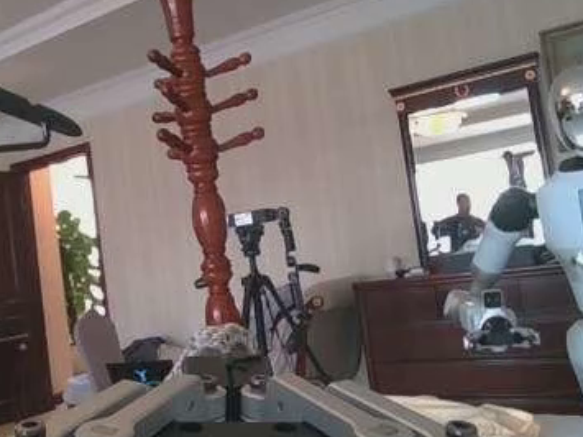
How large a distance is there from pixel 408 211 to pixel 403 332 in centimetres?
76.9

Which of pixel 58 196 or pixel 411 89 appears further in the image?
pixel 58 196

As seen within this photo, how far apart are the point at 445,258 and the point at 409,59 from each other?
1.123 metres

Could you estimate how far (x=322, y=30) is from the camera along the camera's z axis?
3.948 metres

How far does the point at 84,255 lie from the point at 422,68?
318.2 cm

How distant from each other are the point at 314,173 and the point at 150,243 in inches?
54.53

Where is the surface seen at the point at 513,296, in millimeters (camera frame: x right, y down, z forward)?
(978, 350, 3057)

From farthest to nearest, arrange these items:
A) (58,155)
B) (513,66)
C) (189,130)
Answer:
(58,155), (513,66), (189,130)

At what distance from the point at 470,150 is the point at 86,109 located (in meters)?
2.880

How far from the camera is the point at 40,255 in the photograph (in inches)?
208.93

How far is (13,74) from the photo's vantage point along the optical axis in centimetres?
416.9

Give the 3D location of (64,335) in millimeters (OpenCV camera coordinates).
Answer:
(-1977, 1033, 5408)

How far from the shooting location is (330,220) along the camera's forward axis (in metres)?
3.953

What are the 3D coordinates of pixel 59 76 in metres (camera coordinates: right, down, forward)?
(-1.642, -1.015, 4.389)

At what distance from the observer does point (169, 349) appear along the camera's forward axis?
4.222 metres

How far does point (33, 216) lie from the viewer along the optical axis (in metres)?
5.298

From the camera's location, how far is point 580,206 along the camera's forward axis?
1681 millimetres

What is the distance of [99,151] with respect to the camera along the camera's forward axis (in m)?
4.822

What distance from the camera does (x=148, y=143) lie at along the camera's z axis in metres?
4.585

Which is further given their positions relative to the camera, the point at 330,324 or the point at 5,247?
the point at 5,247

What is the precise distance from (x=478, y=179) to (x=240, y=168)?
4.871 feet

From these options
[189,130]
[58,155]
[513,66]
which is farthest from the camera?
[58,155]

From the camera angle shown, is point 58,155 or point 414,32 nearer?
point 414,32
